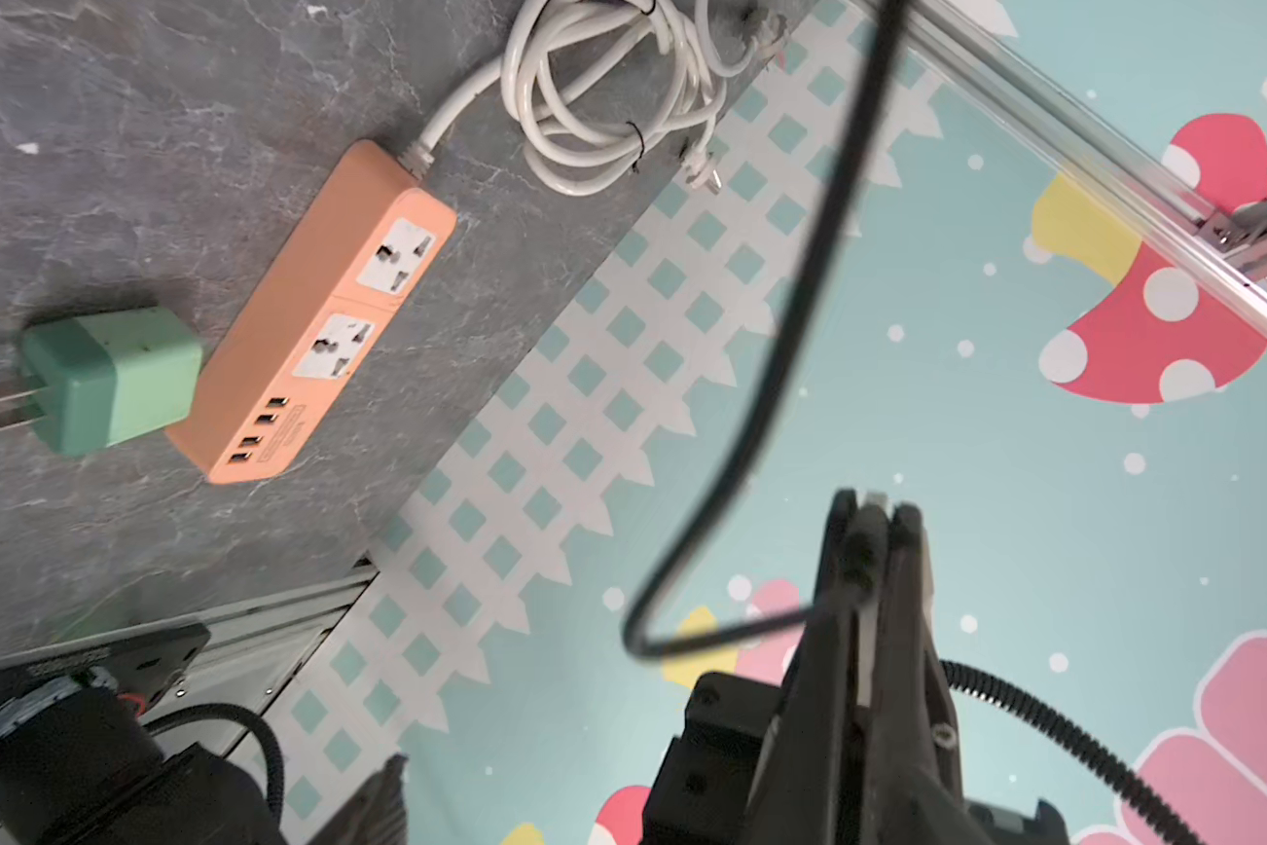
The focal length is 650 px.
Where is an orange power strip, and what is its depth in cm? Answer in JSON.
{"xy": [365, 242], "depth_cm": 27.4}
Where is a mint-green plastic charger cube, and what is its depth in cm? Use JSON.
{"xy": [112, 368], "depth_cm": 22.3}
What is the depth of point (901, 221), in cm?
63.6
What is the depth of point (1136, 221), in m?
0.605
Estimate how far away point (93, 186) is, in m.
0.202
